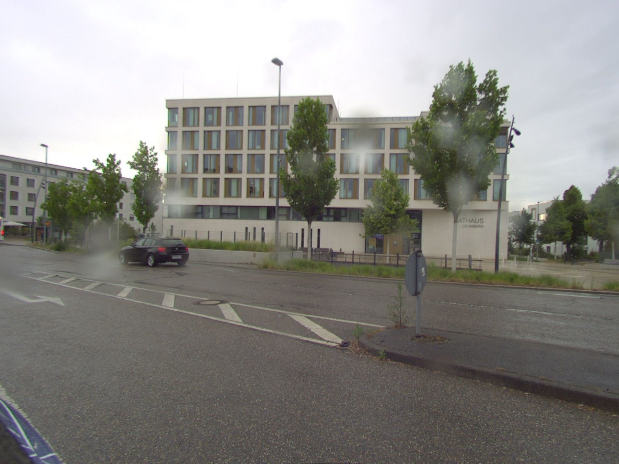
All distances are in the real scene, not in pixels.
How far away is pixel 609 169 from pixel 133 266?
61.8m

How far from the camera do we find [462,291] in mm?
10759

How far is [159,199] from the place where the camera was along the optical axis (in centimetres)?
2702

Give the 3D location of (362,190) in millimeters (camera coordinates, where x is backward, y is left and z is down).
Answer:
(-50852, -7040, -5357)

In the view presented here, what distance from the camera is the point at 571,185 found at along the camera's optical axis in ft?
229

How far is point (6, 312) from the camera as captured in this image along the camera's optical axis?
26.2 ft

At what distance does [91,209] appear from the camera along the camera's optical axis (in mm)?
33180

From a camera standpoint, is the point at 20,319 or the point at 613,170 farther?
the point at 613,170

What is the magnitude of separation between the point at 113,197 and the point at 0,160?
71232 mm

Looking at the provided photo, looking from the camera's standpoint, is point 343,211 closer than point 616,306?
No

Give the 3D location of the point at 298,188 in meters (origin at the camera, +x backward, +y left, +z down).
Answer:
(-17.88, 0.51, -1.96)

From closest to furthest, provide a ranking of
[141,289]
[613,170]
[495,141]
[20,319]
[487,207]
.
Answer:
[20,319]
[141,289]
[495,141]
[487,207]
[613,170]

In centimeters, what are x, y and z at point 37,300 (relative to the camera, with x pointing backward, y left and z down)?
(-947, 650, 160)

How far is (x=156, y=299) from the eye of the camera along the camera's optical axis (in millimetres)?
9483

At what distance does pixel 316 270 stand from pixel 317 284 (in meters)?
4.77

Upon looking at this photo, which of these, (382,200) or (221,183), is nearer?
(382,200)

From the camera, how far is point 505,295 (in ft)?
32.2

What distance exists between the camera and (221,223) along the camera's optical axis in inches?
2141

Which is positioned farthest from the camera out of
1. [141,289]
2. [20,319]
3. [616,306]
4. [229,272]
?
[229,272]

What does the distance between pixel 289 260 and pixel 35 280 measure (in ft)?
32.3

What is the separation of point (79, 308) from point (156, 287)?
344cm

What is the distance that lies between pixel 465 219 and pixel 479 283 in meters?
40.1

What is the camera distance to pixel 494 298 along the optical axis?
912 cm
